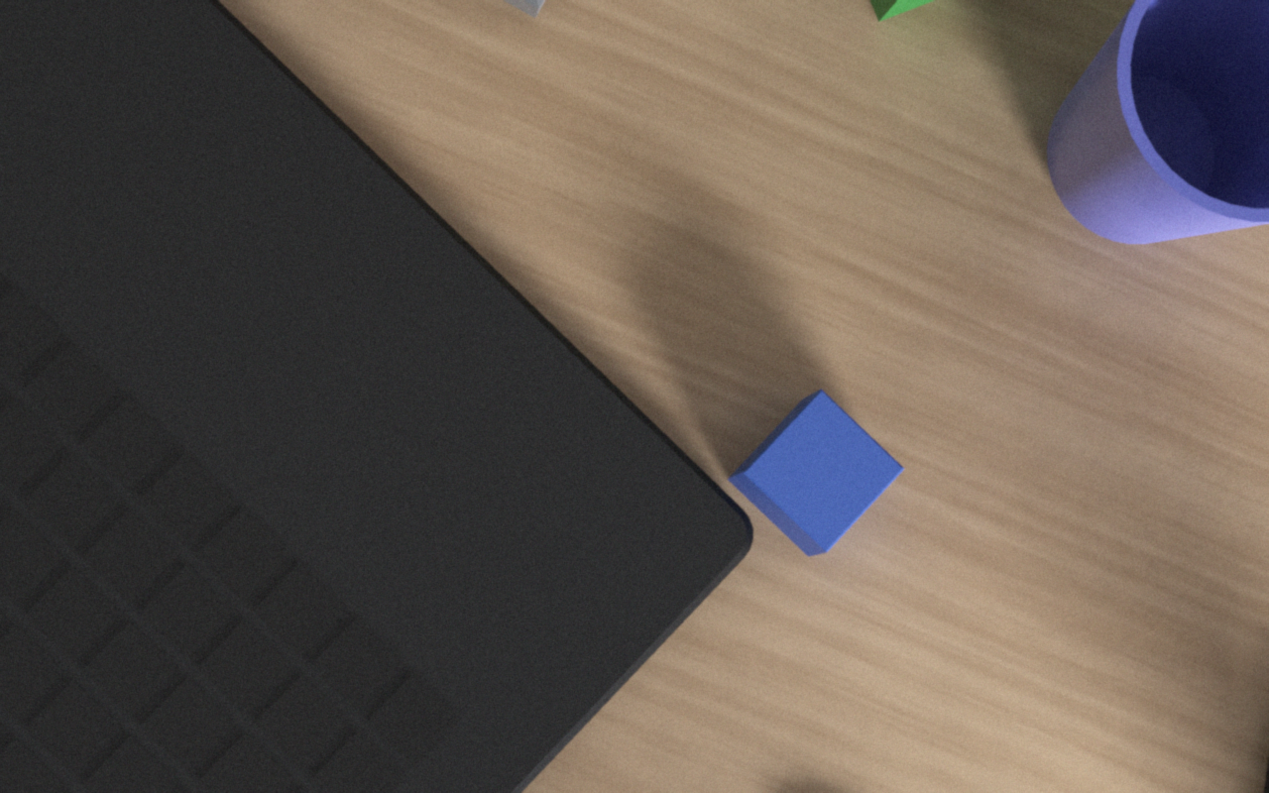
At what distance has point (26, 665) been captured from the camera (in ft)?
2.340

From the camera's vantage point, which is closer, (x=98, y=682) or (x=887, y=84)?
(x=98, y=682)

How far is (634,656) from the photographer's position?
0.730 meters

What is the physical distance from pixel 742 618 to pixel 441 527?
0.080 meters

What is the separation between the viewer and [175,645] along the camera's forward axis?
71.7cm

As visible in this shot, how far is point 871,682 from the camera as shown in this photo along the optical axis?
0.750 m

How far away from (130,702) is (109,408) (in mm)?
70

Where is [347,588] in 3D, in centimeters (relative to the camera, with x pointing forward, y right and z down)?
(72.4, -6.9, 4.6)

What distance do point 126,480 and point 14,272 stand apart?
57 mm

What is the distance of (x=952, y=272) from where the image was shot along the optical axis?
762mm

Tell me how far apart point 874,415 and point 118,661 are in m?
0.196

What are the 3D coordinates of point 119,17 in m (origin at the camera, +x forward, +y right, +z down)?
(0.731, -0.125, -0.092)

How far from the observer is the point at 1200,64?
0.749 meters

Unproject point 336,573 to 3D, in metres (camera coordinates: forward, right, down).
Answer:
(0.724, -0.072, 0.043)

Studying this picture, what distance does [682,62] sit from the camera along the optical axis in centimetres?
75.9

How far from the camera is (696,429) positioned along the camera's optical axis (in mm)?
751

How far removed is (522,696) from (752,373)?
10.0cm

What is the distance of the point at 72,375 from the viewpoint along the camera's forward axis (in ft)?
2.364

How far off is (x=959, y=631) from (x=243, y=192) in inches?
8.19
